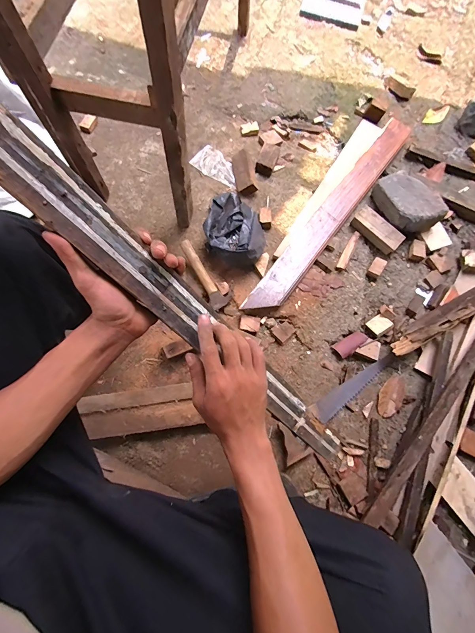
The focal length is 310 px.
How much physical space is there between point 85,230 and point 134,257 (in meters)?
0.055

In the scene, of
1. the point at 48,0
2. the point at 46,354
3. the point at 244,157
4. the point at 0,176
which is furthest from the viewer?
the point at 244,157

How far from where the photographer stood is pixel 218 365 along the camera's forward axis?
14.36 inches

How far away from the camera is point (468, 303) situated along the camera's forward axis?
843mm

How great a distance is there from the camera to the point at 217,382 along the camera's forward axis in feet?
1.181

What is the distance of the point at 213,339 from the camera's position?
0.374 m

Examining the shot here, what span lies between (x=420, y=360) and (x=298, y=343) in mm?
332

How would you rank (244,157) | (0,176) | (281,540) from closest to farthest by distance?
(0,176) → (281,540) → (244,157)

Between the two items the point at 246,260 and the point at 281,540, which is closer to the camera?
the point at 281,540

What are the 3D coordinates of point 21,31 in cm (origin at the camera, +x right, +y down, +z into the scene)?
(-38.5, -50.7, 55.7)

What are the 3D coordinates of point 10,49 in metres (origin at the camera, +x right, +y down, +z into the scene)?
(-0.415, -0.488, 0.570)

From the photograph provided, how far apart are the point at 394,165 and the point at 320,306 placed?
1.972ft

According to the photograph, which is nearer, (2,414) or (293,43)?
(2,414)

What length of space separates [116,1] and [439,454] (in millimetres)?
1988

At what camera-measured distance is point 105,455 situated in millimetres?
779

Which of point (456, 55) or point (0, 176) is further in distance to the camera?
point (456, 55)

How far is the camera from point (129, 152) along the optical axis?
105.1cm

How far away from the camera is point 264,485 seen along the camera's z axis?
0.348 meters

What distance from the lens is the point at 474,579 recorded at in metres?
0.663

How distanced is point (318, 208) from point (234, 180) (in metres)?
0.282

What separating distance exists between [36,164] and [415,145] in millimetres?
1249

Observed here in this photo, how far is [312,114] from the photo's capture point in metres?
1.147

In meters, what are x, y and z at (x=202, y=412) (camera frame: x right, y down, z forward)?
(-0.042, 0.117, 0.380)
